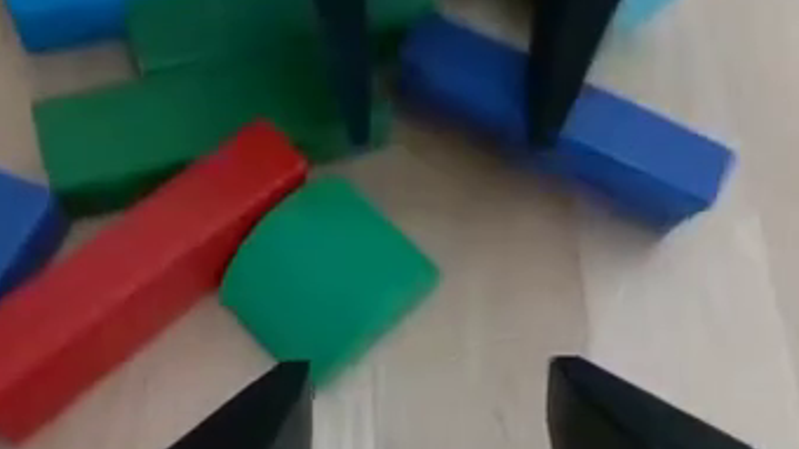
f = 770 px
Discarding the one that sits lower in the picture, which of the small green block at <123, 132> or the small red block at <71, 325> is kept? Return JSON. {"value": "the small green block"}
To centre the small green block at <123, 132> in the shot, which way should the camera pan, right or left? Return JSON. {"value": "left"}
